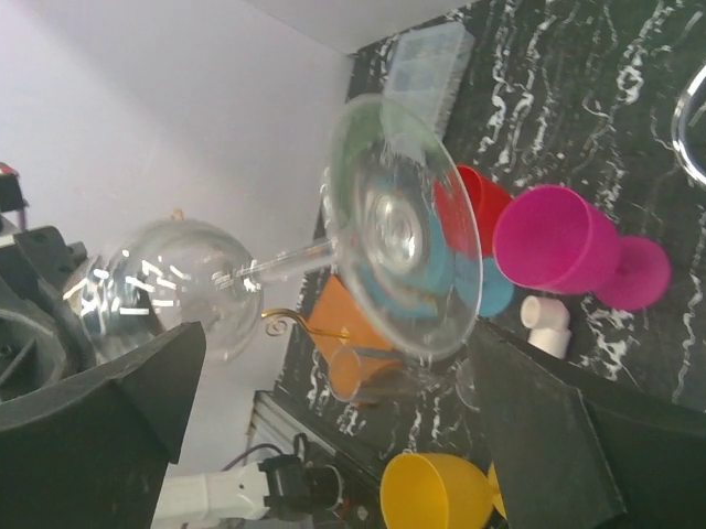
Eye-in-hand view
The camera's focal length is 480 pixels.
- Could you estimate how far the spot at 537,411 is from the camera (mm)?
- 98 millimeters
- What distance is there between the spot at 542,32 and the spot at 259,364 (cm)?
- 78.0 centimeters
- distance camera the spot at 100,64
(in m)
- 0.768 meters
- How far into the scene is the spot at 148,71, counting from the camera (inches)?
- 31.9 inches
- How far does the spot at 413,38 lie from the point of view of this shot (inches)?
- 30.2 inches
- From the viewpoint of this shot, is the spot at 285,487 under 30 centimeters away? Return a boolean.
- False
